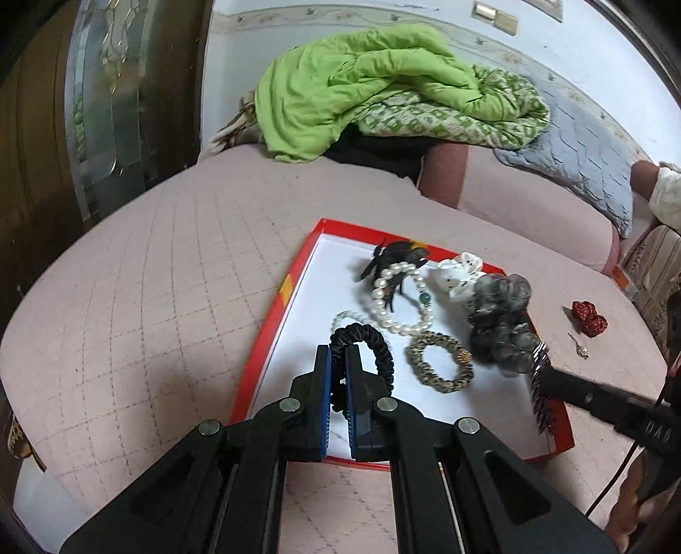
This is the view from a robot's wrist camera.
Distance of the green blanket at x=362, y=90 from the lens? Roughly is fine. 52 centimeters
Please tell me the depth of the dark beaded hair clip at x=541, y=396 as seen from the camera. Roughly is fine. 12 centimeters
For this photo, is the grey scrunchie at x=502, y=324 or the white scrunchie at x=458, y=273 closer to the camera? The grey scrunchie
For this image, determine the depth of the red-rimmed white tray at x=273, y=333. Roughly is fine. 19 centimeters
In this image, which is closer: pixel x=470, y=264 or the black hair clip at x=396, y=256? The black hair clip at x=396, y=256
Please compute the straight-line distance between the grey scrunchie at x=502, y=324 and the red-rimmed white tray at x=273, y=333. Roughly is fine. 19 centimeters
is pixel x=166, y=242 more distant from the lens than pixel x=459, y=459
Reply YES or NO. YES
